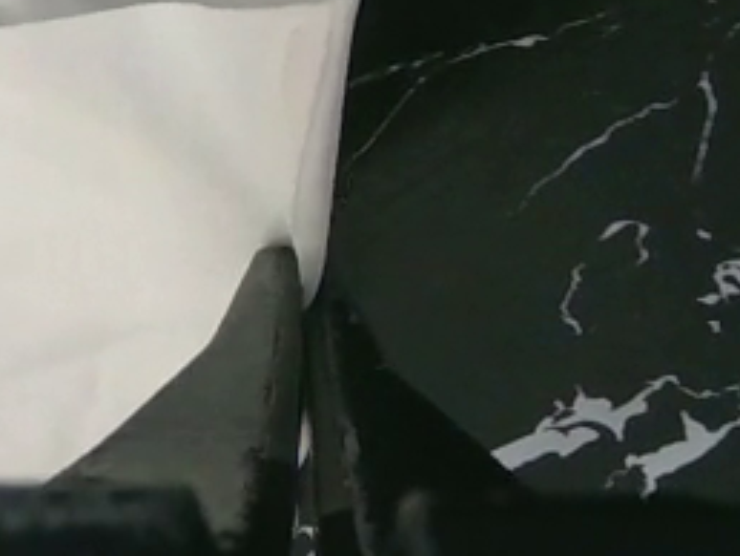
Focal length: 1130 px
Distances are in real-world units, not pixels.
| Euclidean distance the point at (x=443, y=428) to the point at (x=391, y=336) | 9.1 centimetres |
| the point at (x=448, y=259) distance from lens | 17.1 centimetres |
| the point at (x=391, y=336) camera depth | 18.2 centimetres |
| the point at (x=609, y=236) distance from the point at (x=253, y=270) | 5.7 centimetres |
